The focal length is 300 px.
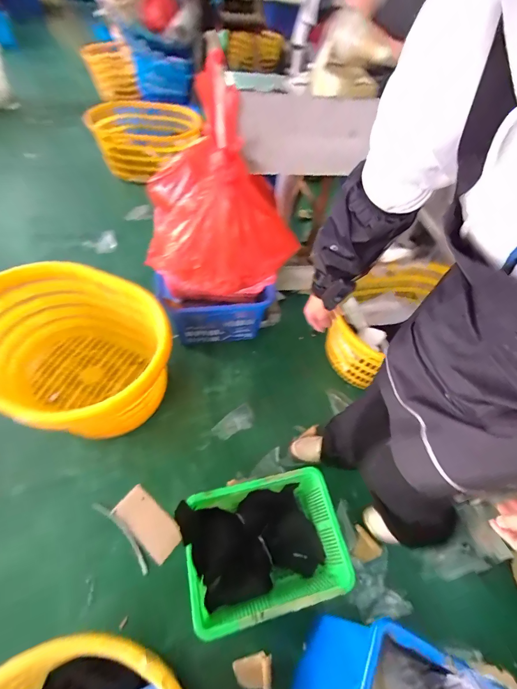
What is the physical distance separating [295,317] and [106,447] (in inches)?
35.20

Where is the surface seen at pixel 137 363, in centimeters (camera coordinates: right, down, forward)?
(-45.7, 7.2, 114.6)

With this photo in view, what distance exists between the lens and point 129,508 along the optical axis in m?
0.912

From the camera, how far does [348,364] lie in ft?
3.769

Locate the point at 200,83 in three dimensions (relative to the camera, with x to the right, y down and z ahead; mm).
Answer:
(-140, -630, 735)

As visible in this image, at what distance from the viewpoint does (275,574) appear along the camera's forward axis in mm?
844

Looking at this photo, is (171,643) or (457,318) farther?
(171,643)

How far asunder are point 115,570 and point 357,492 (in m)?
0.733

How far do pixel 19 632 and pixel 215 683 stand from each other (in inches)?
20.45

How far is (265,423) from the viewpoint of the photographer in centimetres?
122.2

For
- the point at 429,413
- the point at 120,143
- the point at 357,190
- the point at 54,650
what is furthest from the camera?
the point at 120,143

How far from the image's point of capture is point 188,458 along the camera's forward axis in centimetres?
98.3

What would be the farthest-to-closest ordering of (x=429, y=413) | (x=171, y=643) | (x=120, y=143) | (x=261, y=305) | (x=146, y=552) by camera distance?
(x=120, y=143) → (x=261, y=305) → (x=146, y=552) → (x=171, y=643) → (x=429, y=413)

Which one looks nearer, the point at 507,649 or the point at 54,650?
the point at 54,650

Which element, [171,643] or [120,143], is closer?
[171,643]

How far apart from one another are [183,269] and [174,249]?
0.063m

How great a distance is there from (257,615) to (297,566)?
0.177m

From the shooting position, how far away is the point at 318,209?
1593 mm

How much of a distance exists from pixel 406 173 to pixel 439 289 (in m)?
0.253

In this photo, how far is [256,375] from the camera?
1277mm

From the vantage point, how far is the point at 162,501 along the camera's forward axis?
0.941 metres

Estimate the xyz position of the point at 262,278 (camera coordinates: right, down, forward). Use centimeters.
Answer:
(1.1, -19.2, 88.7)

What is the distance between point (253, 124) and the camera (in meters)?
0.633
